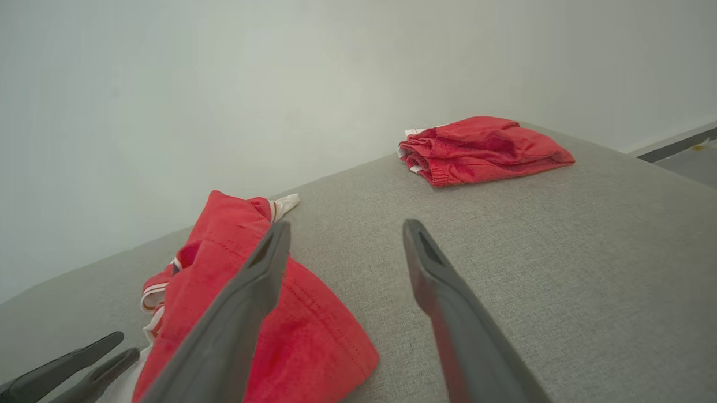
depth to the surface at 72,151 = 55.3cm
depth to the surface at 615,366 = 13.7cm
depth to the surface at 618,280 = 17.6cm
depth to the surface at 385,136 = 62.7cm
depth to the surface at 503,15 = 55.8cm
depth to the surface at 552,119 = 65.4cm
